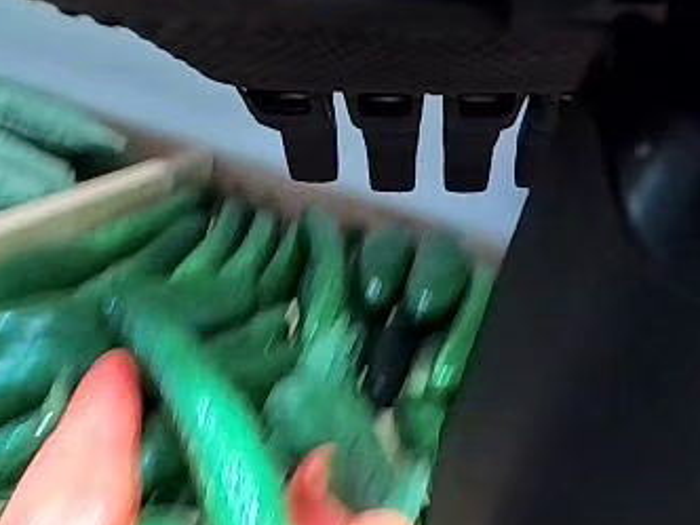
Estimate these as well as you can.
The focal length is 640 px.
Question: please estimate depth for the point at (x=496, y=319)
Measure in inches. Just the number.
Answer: 2.7

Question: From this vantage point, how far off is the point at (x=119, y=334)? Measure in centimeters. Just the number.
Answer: 37.0

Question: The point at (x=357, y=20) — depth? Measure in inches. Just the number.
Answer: 2.6

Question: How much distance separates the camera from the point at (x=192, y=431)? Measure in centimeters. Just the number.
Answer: 28.0

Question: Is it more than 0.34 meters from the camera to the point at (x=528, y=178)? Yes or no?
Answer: no

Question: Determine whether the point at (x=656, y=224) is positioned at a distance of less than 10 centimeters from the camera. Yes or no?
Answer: yes

